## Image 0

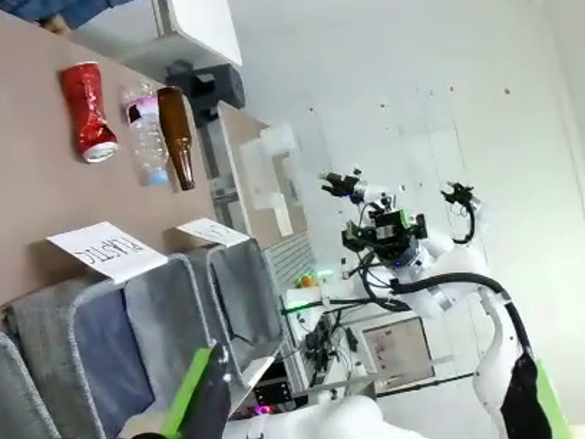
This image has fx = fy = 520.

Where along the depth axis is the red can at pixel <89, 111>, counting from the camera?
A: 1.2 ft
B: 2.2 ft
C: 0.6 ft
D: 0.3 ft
B

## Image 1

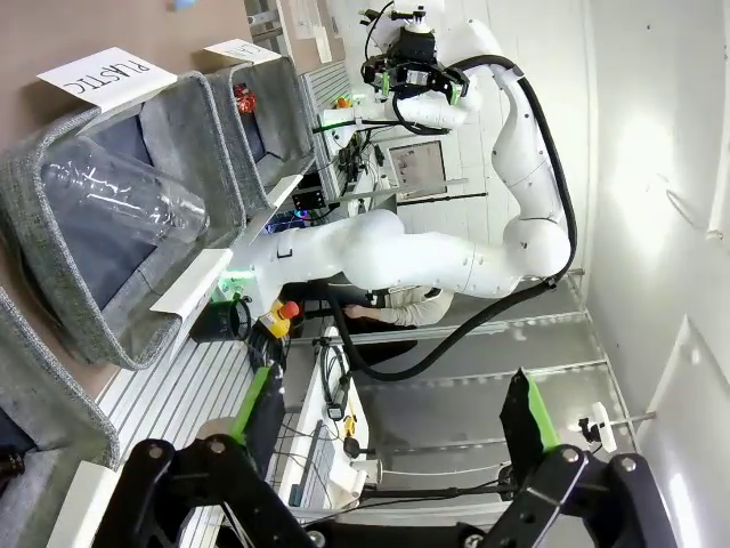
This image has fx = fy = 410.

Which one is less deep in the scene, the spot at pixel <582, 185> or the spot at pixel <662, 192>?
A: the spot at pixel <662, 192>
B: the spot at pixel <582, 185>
A

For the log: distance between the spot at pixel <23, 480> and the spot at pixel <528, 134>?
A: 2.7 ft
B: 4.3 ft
A

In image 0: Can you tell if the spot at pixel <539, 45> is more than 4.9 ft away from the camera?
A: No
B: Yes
B

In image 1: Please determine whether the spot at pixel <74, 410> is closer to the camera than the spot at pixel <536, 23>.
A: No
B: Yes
B

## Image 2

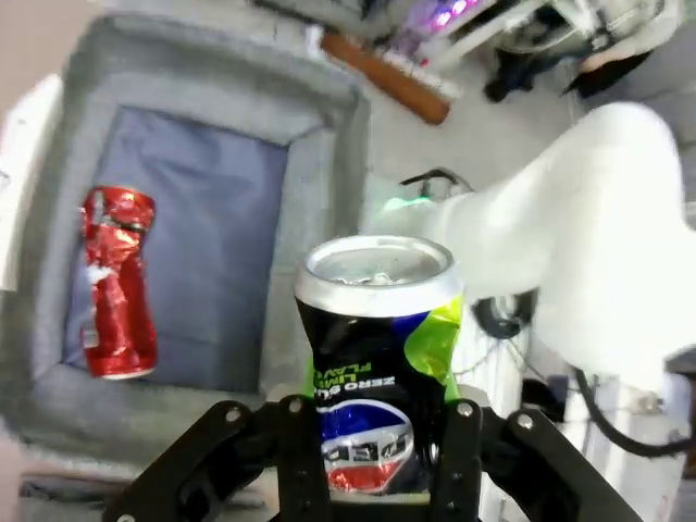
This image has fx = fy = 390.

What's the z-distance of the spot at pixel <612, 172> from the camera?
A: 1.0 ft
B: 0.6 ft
B

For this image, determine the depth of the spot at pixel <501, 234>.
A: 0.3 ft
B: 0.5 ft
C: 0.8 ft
C

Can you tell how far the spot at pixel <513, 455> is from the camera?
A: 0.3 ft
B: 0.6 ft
A

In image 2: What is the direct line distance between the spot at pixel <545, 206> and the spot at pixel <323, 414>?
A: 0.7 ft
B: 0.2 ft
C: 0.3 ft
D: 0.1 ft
A

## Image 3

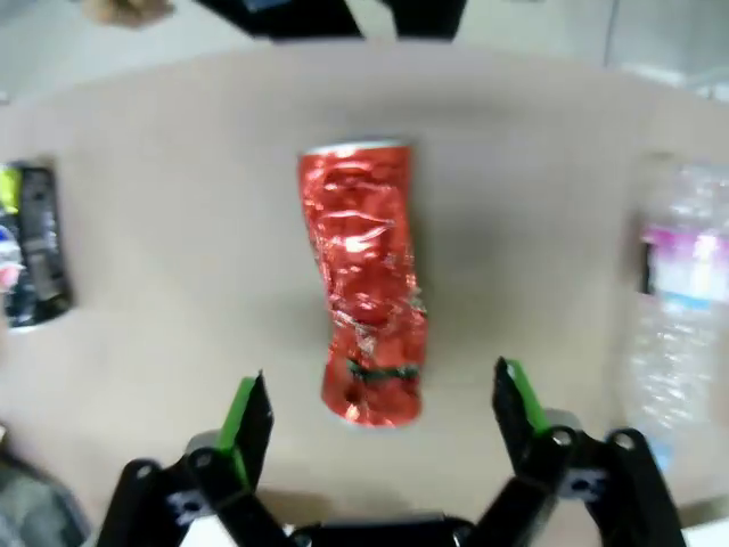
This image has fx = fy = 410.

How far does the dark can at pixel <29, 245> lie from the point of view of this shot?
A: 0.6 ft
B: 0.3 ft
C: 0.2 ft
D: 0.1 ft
A

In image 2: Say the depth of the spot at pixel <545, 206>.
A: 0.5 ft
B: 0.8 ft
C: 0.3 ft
B

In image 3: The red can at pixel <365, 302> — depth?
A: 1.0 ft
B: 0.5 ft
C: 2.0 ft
B

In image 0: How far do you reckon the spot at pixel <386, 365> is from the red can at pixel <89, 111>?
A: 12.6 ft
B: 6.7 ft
B

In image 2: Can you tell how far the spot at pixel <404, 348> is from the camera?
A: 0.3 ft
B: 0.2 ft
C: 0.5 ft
A

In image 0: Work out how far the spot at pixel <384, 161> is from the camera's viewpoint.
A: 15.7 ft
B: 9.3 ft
B

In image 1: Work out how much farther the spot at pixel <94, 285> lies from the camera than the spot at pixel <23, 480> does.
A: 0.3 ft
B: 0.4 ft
B

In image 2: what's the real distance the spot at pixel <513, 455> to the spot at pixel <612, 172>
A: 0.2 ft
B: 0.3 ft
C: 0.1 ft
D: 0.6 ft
D

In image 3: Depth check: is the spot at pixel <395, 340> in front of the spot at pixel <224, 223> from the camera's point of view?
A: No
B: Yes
B

